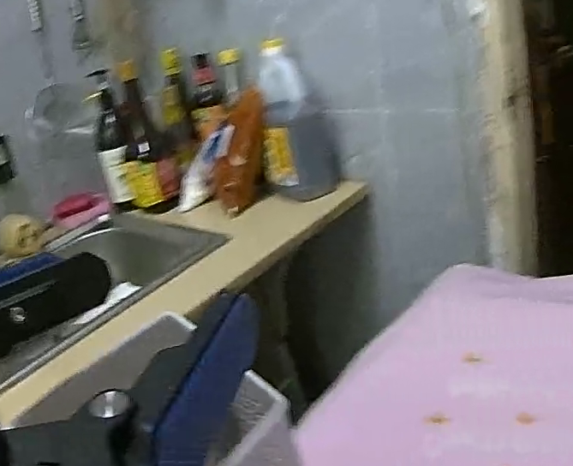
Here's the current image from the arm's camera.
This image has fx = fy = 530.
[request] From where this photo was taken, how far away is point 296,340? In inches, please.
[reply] 45.9
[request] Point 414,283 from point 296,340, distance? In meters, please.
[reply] 0.369
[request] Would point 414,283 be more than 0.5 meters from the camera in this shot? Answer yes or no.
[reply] Yes
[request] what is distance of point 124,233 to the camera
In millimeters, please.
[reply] 909
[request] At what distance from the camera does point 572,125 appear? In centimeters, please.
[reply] 130.8
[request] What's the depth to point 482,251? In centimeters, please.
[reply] 78.3
